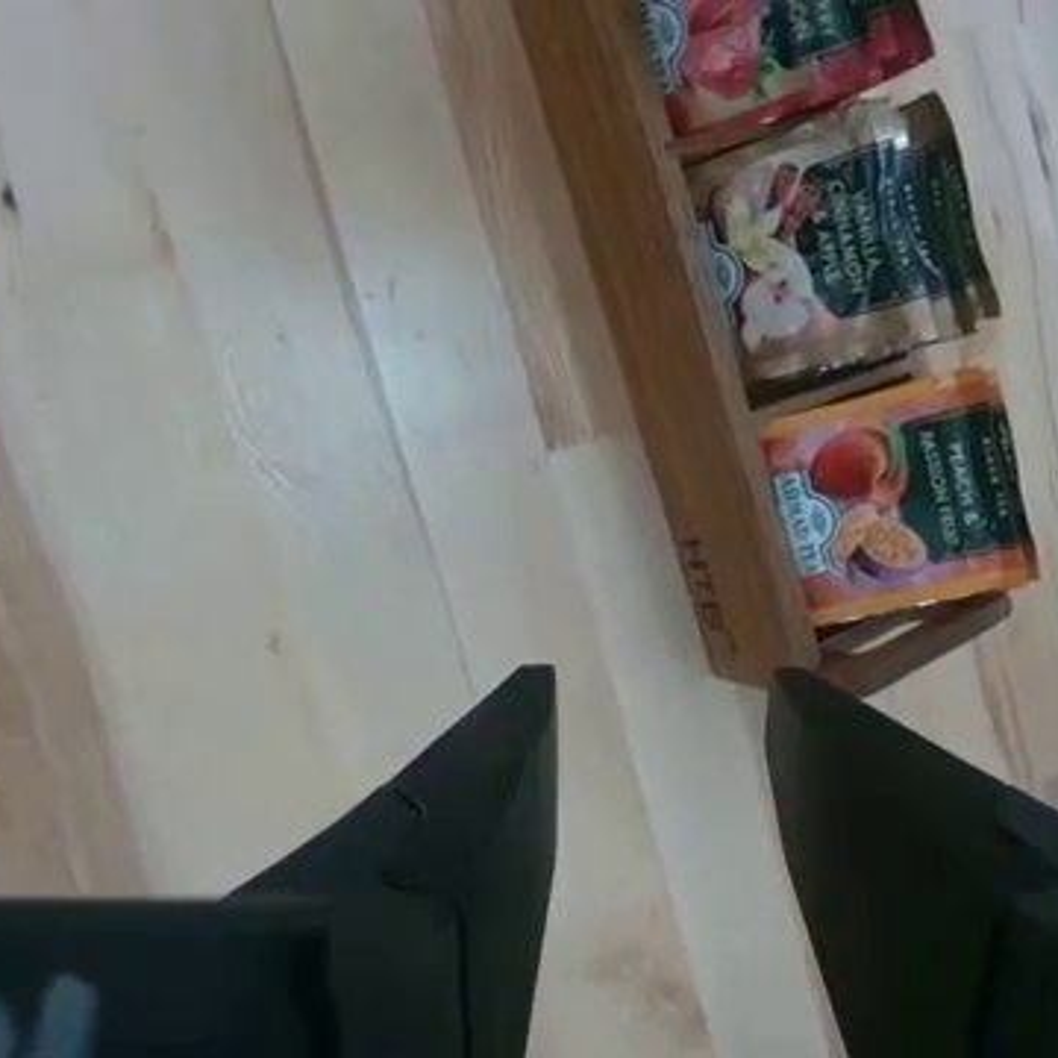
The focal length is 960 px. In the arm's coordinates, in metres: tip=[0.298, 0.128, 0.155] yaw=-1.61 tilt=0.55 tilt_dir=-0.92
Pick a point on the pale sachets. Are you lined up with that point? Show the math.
Pale sachets: at (847, 233)
Spot straight below the gripper: (349, 588)
Offset right in the image ~ 0.124 m
Offset up in the image ~ 0.099 m
Image right, in the arm's axes = (cos(yaw), sin(yaw)) = (cos(-1.61), sin(-1.61)) = (-0.039, -0.999)
Image up, in the arm's axes = (-sin(yaw), cos(yaw)) = (0.999, -0.039)
Move = offset right * image right + offset up * image up = 0.124 * (-0.039, -0.999) + 0.099 * (0.999, -0.039) = (0.094, -0.128) m
New position = tip + move = (0.298, 0.128) + (0.094, -0.128) = (0.392, 0.000) m
Distance to move = sqrt(0.094**2 + (-0.128)**2) = 0.159 m
Lined up (within 0.02 m)? 0.159 >= 0.02, so no
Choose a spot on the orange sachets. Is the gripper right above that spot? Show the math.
Orange sachets: at (900, 504)
Spot straight below the gripper: (349, 588)
Offset right in the image ~ 0.148 m
Offset up in the image ~ 0.025 m
Image right, in the arm's axes = (cos(yaw), sin(yaw)) = (cos(-1.61), sin(-1.61)) = (-0.039, -0.999)
Image up, in the arm's axes = (-sin(yaw), cos(yaw)) = (0.999, -0.039)
Move = offset right * image right + offset up * image up = 0.148 * (-0.039, -0.999) + 0.025 * (0.999, -0.039) = (0.019, -0.149) m
New position = tip + move = (0.298, 0.128) + (0.019, -0.149) = (0.317, -0.021) m
Distance to move = sqrt(0.019**2 + (-0.149)**2) = 0.150 m
Lined up (within 0.02 m)? 0.150 >= 0.02, so no
